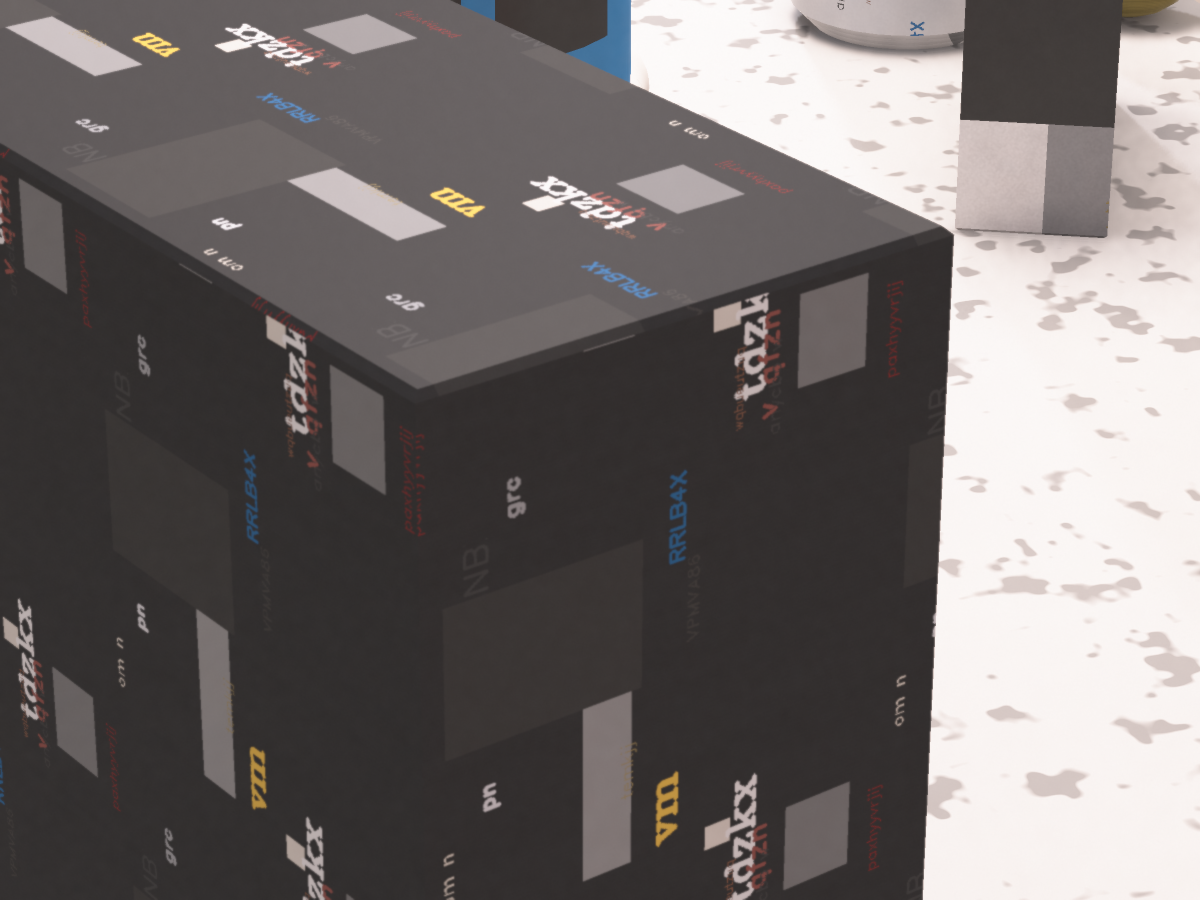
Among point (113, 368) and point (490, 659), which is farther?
point (113, 368)

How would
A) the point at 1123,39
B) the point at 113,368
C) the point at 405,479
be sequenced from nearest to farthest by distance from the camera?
the point at 405,479 < the point at 113,368 < the point at 1123,39

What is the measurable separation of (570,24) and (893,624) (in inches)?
18.49

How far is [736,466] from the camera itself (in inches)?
13.34

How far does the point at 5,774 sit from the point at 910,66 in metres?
0.63

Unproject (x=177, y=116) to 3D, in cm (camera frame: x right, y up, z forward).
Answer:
(-4.1, 3.2, 36.9)

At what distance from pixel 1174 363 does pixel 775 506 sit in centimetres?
50.3

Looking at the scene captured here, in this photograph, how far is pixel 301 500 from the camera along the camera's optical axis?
0.33 meters

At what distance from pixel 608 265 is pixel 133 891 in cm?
8.9

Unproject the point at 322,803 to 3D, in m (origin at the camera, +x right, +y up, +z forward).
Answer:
(-0.025, -0.032, 0.345)

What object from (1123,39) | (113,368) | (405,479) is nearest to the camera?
(405,479)

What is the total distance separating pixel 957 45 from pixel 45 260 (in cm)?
67.9

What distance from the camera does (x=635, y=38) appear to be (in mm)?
1021

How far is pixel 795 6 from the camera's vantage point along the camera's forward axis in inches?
40.36

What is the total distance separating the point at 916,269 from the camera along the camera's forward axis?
1.129ft

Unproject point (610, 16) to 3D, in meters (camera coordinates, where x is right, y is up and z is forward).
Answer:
(0.002, 0.094, 0.827)

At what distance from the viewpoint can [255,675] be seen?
0.35 metres

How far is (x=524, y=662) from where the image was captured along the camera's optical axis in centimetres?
33.1

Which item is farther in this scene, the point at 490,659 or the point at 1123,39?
the point at 1123,39

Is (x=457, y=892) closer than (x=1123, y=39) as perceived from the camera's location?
Yes

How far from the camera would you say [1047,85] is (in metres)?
0.88

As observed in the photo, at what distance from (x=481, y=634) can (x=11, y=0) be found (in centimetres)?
10.9

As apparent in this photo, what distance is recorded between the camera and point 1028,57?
0.88 m
